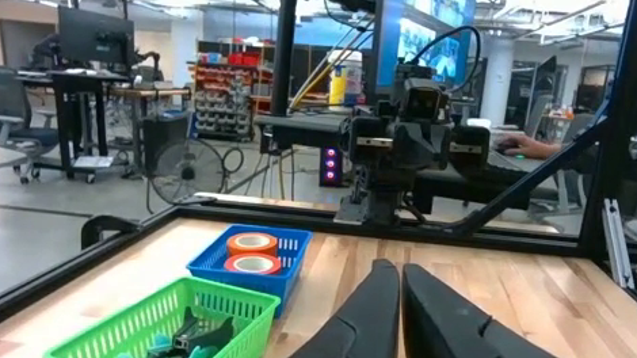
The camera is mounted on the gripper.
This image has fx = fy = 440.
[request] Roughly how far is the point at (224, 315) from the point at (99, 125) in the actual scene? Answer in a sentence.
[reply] The straight-line distance between the point at (224, 315) and the point at (99, 125) is 375cm.
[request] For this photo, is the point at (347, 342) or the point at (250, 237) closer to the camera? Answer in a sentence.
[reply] Of the point at (347, 342) and the point at (250, 237), the one in front from the camera's view is the point at (347, 342).
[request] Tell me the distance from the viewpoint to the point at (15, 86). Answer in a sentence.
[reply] Seen from the camera, the point at (15, 86) lies at a depth of 359cm.
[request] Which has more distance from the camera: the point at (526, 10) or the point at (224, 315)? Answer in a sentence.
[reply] Between the point at (224, 315) and the point at (526, 10), the more distant from the lens is the point at (526, 10).
